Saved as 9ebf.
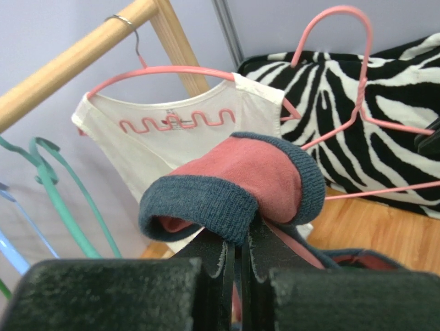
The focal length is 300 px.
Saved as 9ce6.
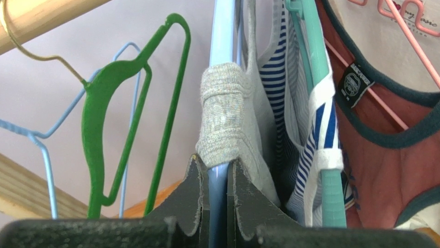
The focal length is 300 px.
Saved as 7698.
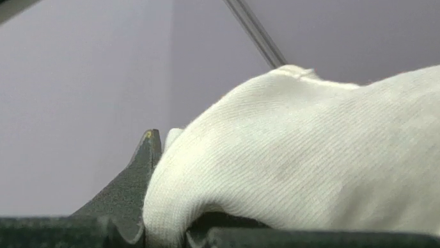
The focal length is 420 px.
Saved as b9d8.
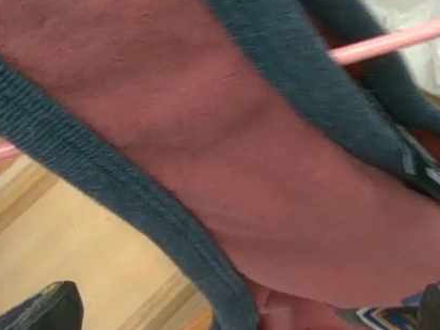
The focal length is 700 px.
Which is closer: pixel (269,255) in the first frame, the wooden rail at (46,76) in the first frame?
pixel (269,255) in the first frame
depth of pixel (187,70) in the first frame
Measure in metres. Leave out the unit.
0.456
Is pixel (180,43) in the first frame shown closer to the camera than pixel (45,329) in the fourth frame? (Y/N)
N
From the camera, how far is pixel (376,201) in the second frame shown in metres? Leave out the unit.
0.373
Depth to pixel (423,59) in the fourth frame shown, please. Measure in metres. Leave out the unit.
0.610
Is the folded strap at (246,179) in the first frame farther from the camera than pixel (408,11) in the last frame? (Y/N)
N
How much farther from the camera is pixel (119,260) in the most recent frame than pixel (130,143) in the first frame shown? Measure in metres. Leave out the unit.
0.103
